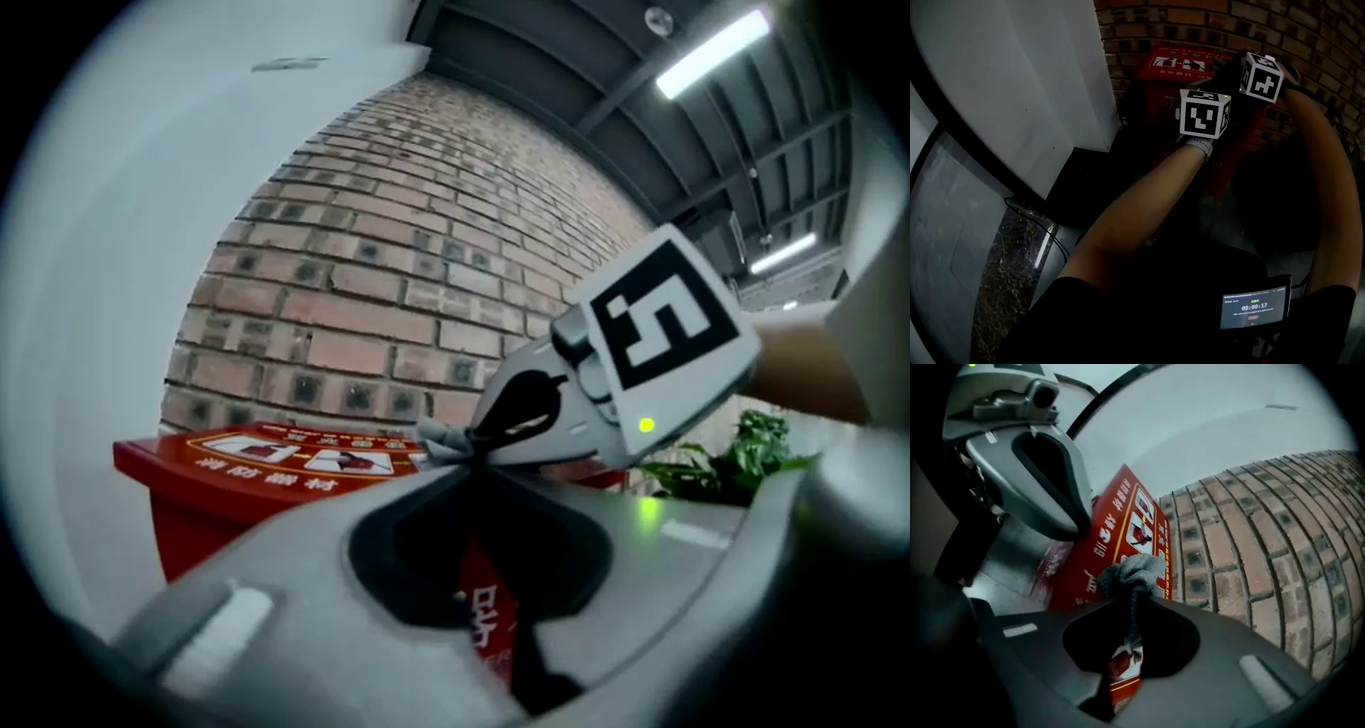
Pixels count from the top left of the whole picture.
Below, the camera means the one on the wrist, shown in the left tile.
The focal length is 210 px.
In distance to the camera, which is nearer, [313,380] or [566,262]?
[313,380]

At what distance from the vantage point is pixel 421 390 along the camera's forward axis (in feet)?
1.035

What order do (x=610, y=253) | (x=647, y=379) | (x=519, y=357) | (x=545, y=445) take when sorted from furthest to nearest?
(x=610, y=253) > (x=519, y=357) > (x=545, y=445) > (x=647, y=379)

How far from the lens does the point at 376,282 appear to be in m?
0.322

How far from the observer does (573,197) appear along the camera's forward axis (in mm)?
730

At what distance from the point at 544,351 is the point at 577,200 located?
1017mm

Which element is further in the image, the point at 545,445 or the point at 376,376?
the point at 376,376

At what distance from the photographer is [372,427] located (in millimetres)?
277

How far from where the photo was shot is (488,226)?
1.490 ft

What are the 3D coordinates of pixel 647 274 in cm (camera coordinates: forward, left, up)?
(7.3, -8.0, 3.8)

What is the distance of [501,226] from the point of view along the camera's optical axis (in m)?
0.471

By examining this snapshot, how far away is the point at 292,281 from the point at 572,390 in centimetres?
38.9

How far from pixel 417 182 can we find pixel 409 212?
115mm

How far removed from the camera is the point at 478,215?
0.452 metres

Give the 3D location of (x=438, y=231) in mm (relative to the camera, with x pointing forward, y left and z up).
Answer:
(394, 49, 260)

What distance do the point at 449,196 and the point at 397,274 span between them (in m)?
0.276

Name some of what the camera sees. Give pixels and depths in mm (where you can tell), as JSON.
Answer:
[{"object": "box", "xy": [269, 458]}, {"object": "green plant", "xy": [711, 464]}, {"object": "cloth", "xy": [439, 442], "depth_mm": 166}]

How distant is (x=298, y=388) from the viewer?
9.77 inches
